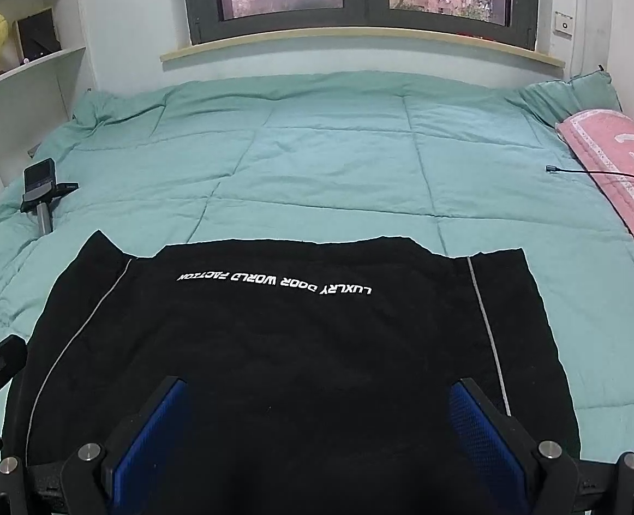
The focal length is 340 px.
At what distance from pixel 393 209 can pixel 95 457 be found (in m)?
0.504

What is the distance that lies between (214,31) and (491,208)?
3.511 feet

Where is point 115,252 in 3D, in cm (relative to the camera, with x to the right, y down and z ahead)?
(-24.2, -1.1, 35.4)

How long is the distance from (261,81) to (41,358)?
96.0 centimetres

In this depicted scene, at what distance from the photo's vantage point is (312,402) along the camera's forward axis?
0.207 metres

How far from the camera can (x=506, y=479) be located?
61 mm

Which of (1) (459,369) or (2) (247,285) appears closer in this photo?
(1) (459,369)

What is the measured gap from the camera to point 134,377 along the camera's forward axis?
0.733 ft

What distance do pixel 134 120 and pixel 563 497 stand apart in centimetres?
121.6

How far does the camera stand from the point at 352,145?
0.680 metres

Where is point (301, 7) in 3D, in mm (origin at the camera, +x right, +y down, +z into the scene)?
(-55, -853, 915)

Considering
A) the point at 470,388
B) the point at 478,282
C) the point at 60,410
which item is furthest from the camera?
the point at 478,282

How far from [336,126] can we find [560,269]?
574mm

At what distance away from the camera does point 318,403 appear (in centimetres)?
20.6

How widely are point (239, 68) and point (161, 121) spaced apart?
301mm

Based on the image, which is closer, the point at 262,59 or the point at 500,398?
the point at 500,398

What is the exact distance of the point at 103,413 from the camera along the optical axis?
0.655ft

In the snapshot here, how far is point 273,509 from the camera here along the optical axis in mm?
160

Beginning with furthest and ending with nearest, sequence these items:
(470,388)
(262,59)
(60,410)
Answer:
(262,59) → (60,410) → (470,388)

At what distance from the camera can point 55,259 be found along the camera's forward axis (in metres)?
0.468

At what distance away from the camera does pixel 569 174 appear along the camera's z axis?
1.908ft

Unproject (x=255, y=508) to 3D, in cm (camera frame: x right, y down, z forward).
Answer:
(-3.8, 15.1, 16.1)
